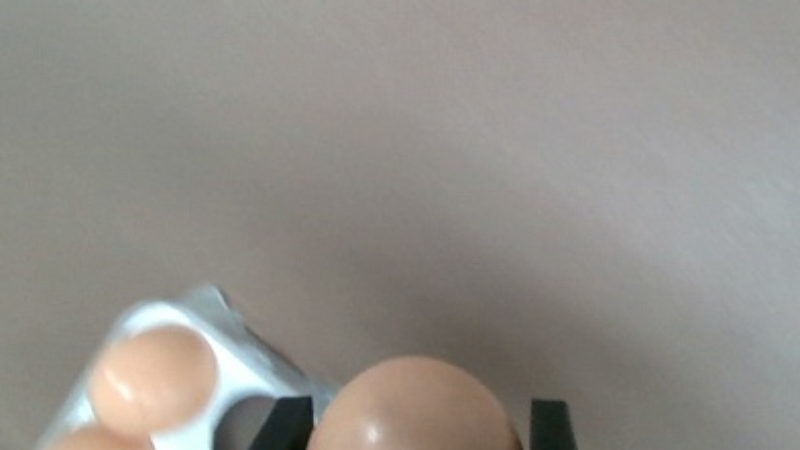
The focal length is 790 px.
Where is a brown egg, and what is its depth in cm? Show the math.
Location: (153, 379)
Endpoints: (137, 335), (168, 428)
Size in the image = √((168 - 137)² + (428 - 335)²) = 98 px
True size ≈ 3.7 cm
Depth = focal length · true size / size in the image = 790 · 3.7 / 98 = 29.8 cm
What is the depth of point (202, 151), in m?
0.360
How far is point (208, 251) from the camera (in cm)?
35.2
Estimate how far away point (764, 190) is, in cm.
30.7
